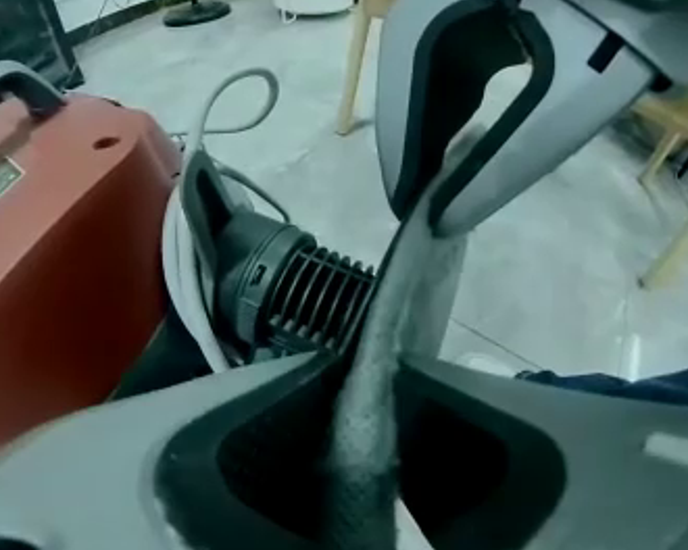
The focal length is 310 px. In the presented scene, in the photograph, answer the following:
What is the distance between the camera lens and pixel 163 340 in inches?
5.13

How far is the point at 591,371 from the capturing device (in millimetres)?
501

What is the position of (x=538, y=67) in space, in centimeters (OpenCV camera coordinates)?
(6.8, -6.7, 8.0)

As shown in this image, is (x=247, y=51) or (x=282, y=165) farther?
(x=247, y=51)

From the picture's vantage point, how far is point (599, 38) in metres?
0.06

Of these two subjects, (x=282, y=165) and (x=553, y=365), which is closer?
(x=553, y=365)

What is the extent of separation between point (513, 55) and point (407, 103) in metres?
0.07

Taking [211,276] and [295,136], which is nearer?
[211,276]

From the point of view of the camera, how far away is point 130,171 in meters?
0.10

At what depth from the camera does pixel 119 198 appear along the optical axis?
0.10m

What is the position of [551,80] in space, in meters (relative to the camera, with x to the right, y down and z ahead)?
(0.070, -0.061, 0.078)

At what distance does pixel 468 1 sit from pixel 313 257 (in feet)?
0.40

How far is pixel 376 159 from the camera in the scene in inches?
29.91

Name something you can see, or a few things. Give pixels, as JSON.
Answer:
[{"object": "red vacuum cleaner", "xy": [19, 298]}]

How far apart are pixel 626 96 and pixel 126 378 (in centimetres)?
21.0

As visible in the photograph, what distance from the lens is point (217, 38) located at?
1.18 meters

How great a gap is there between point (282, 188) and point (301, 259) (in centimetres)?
61.4

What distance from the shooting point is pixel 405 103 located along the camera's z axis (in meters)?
0.11
